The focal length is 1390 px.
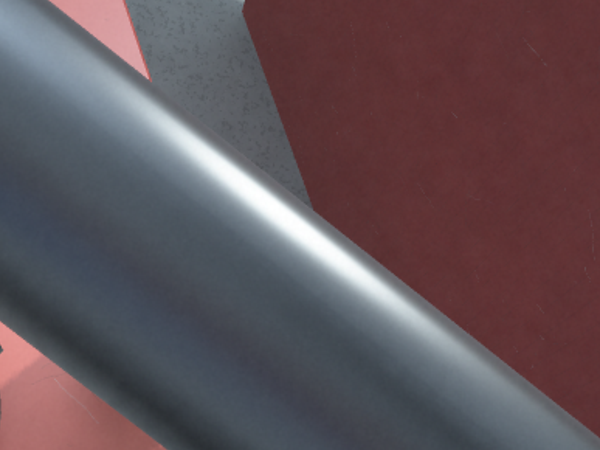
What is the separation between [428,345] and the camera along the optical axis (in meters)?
0.315

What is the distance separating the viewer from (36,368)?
0.907 meters

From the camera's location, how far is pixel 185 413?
30.4cm

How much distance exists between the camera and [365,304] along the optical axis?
311 millimetres
